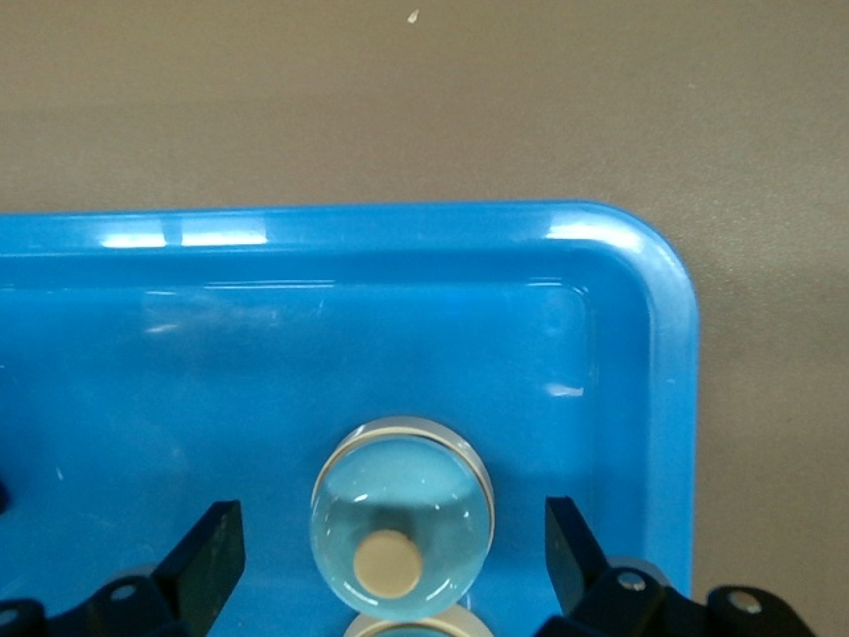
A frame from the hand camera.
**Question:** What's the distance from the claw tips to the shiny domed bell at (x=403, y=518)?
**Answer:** It measures 1.3 cm.

